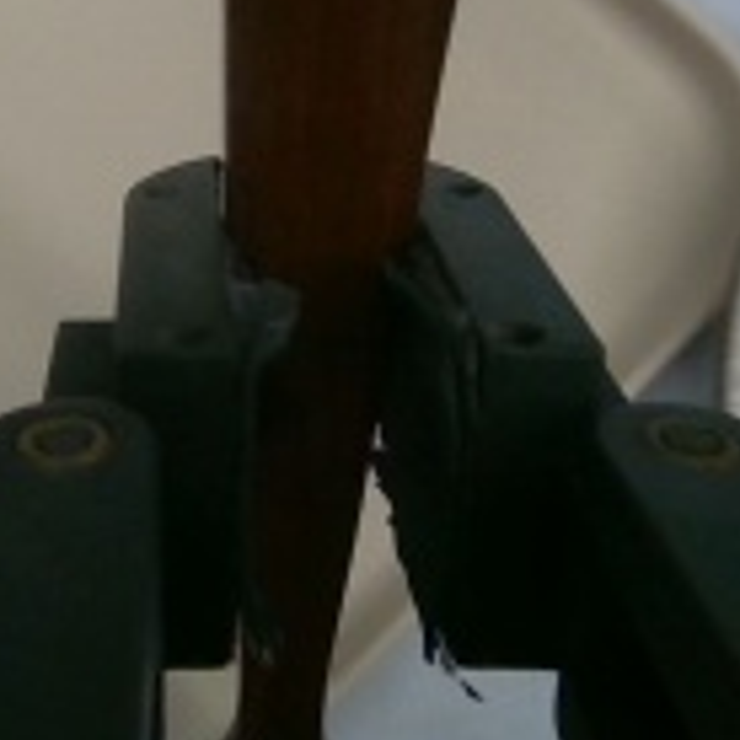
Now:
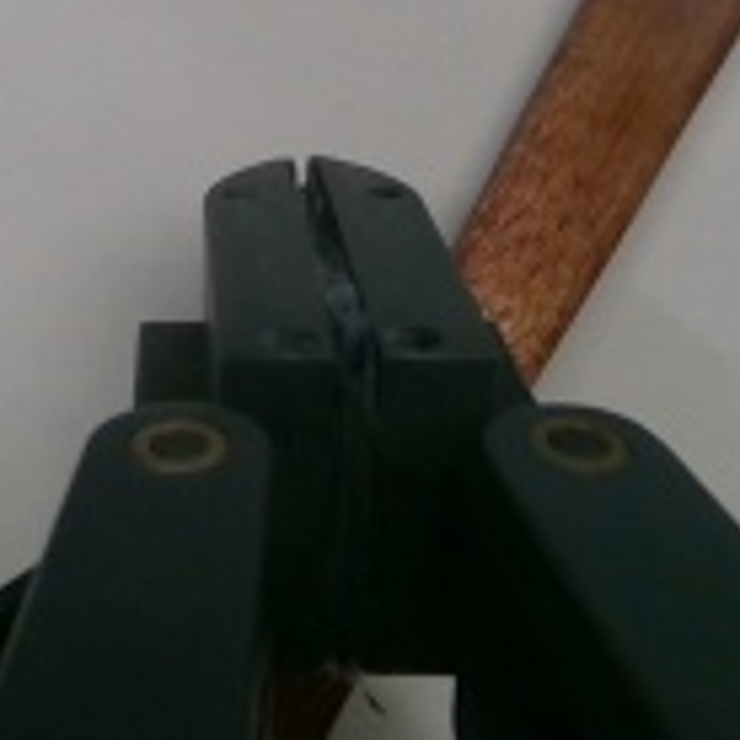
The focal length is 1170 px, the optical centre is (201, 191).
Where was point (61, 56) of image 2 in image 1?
[52, 191]
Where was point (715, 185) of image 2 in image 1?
hidden
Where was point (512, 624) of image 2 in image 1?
on the gripper
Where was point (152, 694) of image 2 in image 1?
on the gripper
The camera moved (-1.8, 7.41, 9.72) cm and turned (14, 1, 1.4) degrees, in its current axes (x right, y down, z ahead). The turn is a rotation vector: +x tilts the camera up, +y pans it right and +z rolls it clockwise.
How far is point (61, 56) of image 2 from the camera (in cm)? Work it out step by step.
Same point in image 1: (52, 191)
Lens distortion: small
Without the rotation = (52, 191) rotated by (-14, -1, -1.4) degrees = (30, 487)
Parallax in y = 487 − 56 = 431 px
Pixels from centre = 487 − 191 = 296 px
Depth = (focal length × move down − pixels from centre × move ahead) / parallax = (1170 × 7.41 − 296 × 9.72) / 431 = (8669.7 − 2877.12) / 431 = 5792.58 / 431 = 13.4 cm
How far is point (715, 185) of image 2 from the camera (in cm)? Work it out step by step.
Same point in image 1: hidden, so can't triangulate
Depth by eye ≈ 12.3 cm
